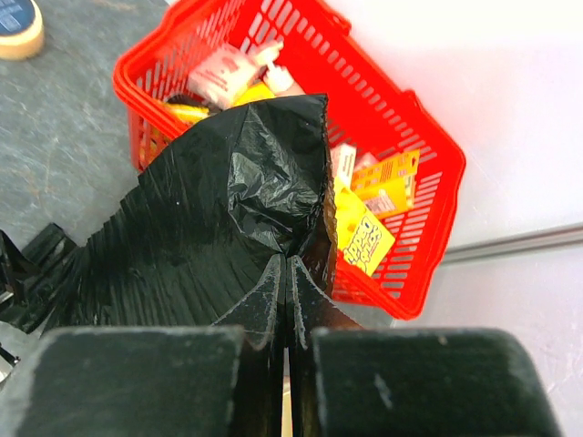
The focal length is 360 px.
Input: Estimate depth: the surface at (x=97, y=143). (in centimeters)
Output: 53.7 centimeters
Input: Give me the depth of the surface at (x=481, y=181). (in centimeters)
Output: 63.5 centimeters
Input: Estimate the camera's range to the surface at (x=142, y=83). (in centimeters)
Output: 38.3 centimeters
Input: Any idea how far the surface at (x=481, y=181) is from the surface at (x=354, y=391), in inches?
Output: 27.5 inches
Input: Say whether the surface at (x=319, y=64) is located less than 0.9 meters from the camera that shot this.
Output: yes
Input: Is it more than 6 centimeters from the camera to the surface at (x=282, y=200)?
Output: yes
